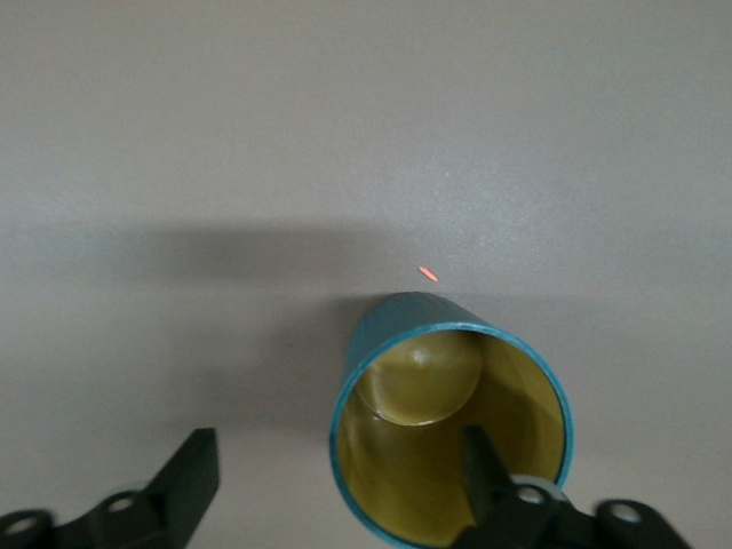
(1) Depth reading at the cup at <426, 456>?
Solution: approximately 21.1 centimetres
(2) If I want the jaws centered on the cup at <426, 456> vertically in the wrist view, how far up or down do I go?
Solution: down by 3.2 centimetres
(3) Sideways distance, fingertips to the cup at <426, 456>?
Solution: right by 3.8 centimetres
